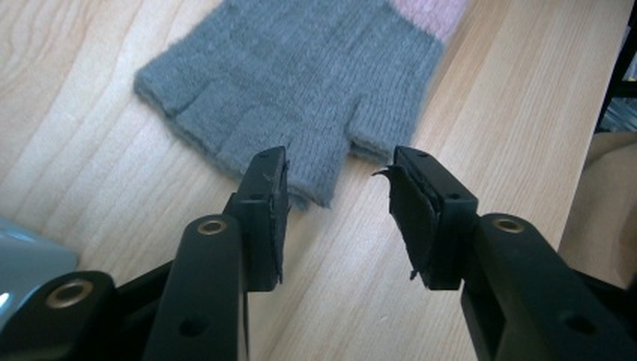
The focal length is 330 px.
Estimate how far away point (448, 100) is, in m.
0.18
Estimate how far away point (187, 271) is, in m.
0.06
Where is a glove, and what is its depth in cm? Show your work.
Location: (301, 83)
Opposite edges: (149, 103), (422, 103)
Span in pixels = 422 - 149 = 273 px
Actual span ≈ 13.0 cm
Distance = focal length * actual span / span in pixels = 330 * 13.0 / 273 = 15.7 cm
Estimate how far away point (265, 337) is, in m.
0.14
